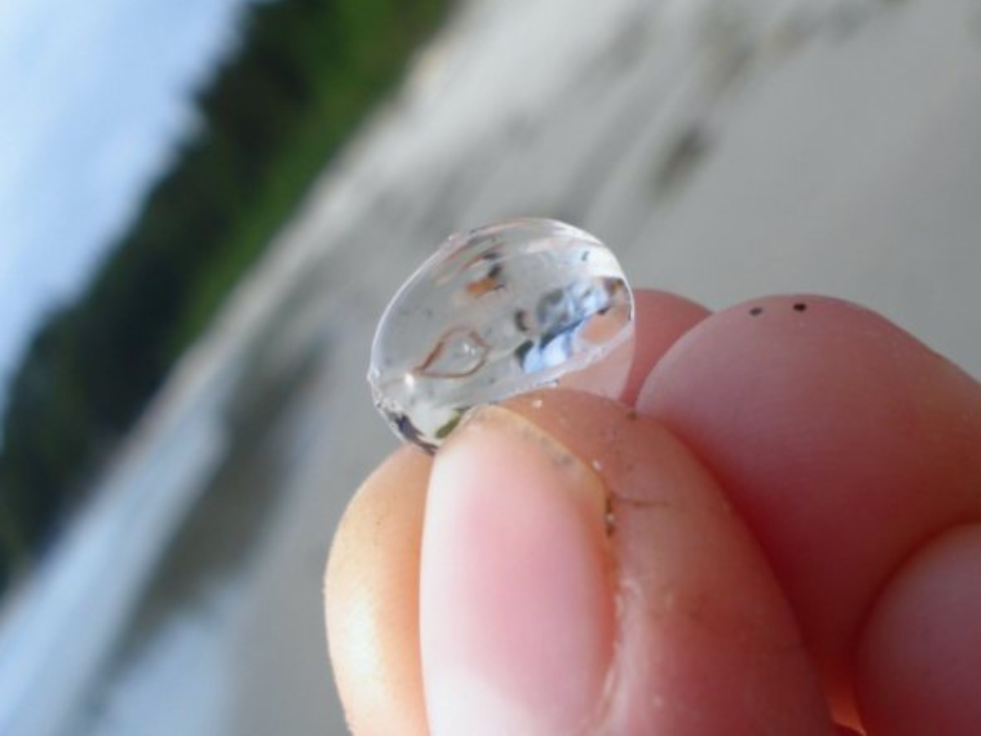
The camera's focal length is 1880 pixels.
Distance from the clear gelatinous sphere near (500, 326) to the surface at (570, 484) (cm)?
1.6 cm

how far apart the surface at (830, 592) and the surface at (366, 542)
Use cm.
2.8 cm

How far away does the clear gelatinous sphere near (500, 326) sit from the point where this was shot (cm)?
10.9 cm

